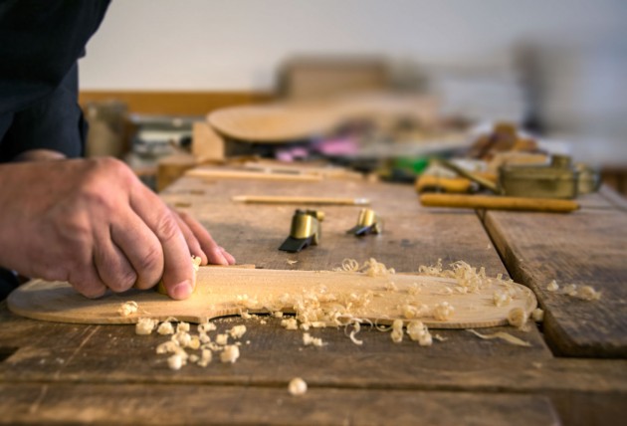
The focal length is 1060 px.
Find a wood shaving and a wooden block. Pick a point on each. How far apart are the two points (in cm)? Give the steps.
Wood shaving: pixel (502, 337), depth ≈ 67.1 cm
Wooden block: pixel (206, 143), depth ≈ 141.0 cm
Gap in the image plane ≈ 31.3 cm
Depth gap = 141.0 - 67.1 = 73.9 cm
Distance = sqrt(gap in the image plane^2 + depth gap^2) = sqrt(31.3^2 + 73.9^2) = 80.3 cm
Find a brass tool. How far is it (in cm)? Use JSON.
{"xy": [538, 179], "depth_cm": 108.9}
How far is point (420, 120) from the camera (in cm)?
183.9
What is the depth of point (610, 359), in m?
0.65
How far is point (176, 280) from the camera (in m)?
0.70
